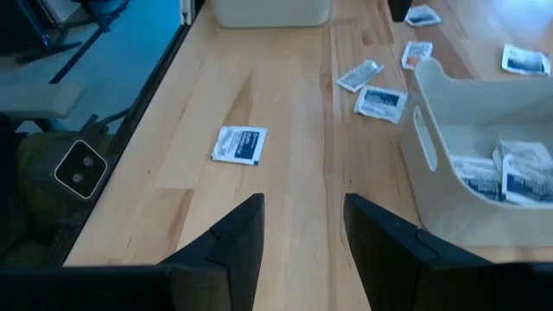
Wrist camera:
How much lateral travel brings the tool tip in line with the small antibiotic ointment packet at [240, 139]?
left: 5.5 centimetres
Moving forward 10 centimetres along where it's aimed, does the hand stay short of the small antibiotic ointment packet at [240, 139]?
yes
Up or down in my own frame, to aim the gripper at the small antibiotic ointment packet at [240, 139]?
down
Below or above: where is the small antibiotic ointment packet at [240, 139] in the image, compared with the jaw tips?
above
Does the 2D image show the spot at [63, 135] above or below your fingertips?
above
